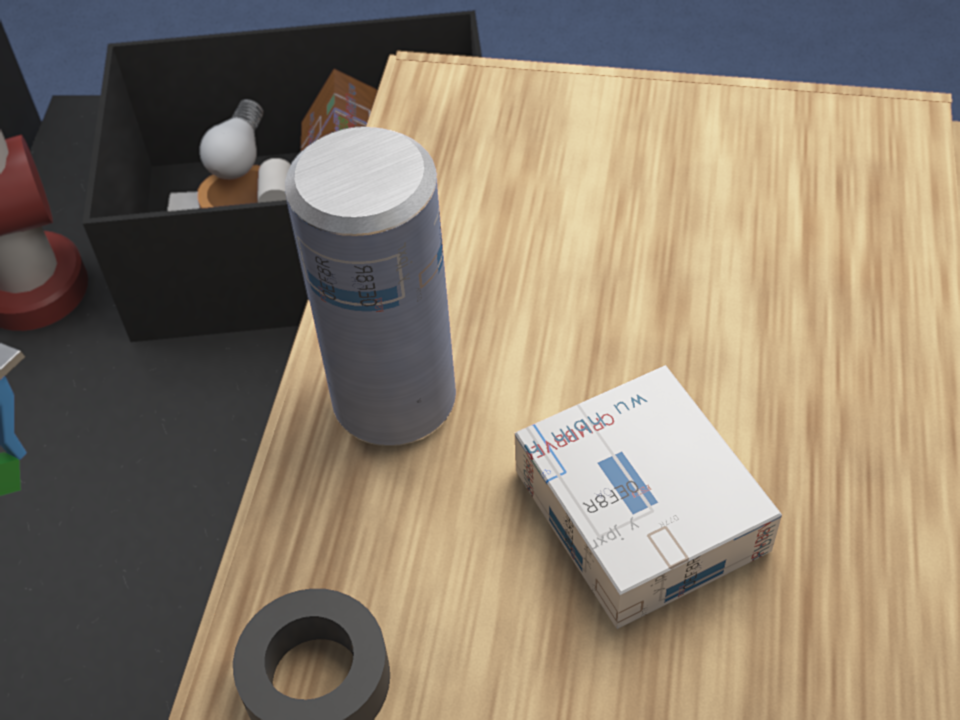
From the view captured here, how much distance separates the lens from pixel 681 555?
1.520 feet

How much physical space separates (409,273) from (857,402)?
208 millimetres

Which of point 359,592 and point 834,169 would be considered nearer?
point 359,592

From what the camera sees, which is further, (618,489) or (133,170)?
(133,170)

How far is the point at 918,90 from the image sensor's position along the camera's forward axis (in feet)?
8.939

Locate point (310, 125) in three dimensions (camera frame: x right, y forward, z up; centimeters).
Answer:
(-17.0, 128.3, 23.6)

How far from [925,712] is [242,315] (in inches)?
36.28

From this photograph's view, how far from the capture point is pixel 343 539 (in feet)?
1.660

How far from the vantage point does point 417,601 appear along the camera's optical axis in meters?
0.488

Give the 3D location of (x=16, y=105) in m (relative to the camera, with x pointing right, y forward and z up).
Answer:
(-0.547, 1.507, 0.301)

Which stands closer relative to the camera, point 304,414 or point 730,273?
point 304,414

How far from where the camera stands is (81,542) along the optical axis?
1.141m

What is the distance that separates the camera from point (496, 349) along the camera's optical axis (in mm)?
563

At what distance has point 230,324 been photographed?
50.28 inches

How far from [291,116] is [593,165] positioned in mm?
831

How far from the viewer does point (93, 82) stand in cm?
285.1

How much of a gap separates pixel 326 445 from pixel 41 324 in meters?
0.851
